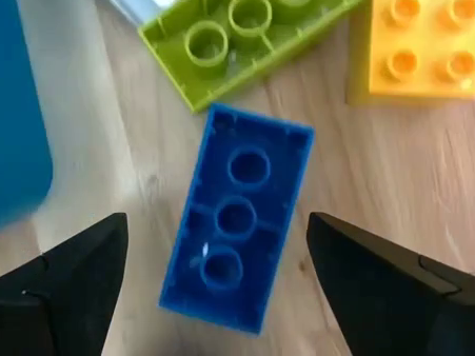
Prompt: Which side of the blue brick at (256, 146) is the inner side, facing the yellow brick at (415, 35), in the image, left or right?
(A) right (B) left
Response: (A) right

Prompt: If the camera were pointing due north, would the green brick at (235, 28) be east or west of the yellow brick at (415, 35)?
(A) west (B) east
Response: (A) west

